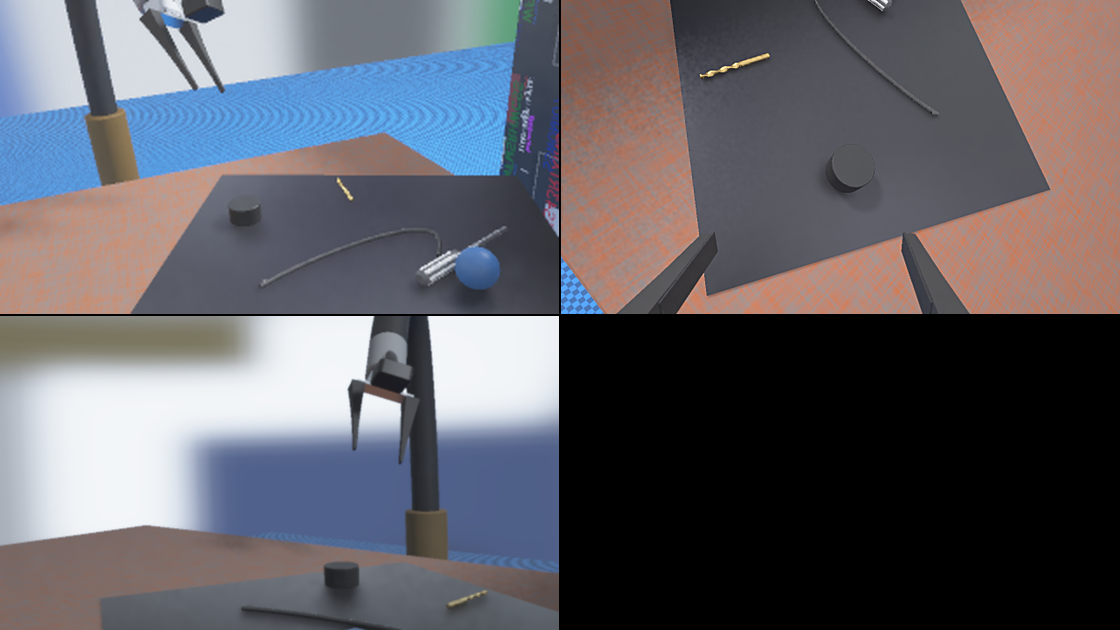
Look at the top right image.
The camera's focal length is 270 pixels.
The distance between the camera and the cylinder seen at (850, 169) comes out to 247 mm.
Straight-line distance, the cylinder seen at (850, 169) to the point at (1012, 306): 221 mm.
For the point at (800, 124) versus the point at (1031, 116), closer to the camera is the point at (800, 124).
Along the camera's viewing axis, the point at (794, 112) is 274 mm out.
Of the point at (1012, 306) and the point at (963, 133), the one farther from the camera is the point at (963, 133).
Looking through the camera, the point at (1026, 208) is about 333 mm away.
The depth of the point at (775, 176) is 246 mm.
